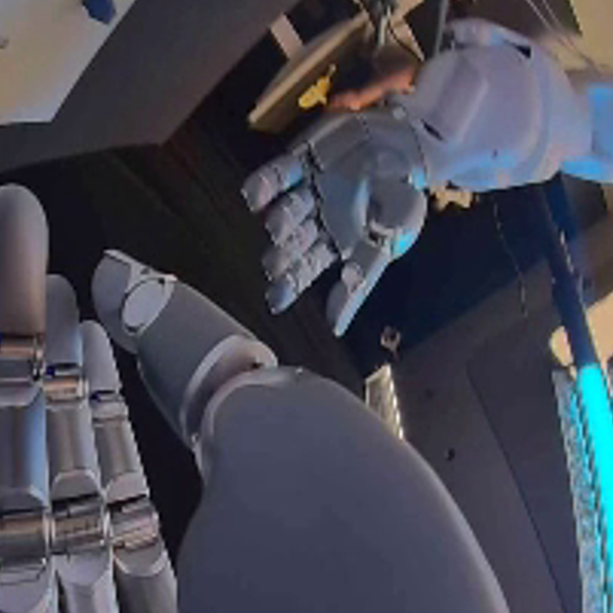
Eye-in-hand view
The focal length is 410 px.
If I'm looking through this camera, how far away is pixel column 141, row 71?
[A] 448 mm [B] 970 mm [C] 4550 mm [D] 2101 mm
[A]

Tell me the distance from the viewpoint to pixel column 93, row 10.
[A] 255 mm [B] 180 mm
[A]

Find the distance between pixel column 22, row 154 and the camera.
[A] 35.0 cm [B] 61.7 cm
[A]

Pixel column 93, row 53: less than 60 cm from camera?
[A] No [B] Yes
[B]

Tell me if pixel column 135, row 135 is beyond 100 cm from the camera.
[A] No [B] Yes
[A]

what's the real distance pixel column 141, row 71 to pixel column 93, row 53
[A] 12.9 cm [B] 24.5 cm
[A]

